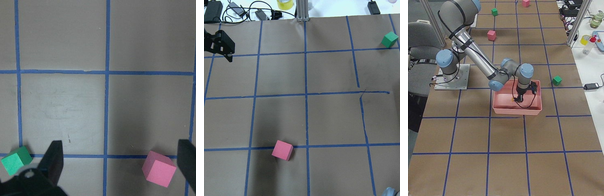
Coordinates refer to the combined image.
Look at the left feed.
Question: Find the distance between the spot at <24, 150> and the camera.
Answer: 532 mm

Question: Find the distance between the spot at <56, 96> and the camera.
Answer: 524 mm

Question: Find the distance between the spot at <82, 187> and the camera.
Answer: 554 mm

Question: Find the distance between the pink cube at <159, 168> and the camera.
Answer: 475 mm

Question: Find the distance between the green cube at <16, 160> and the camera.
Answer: 494 mm

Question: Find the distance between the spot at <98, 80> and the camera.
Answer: 515 mm

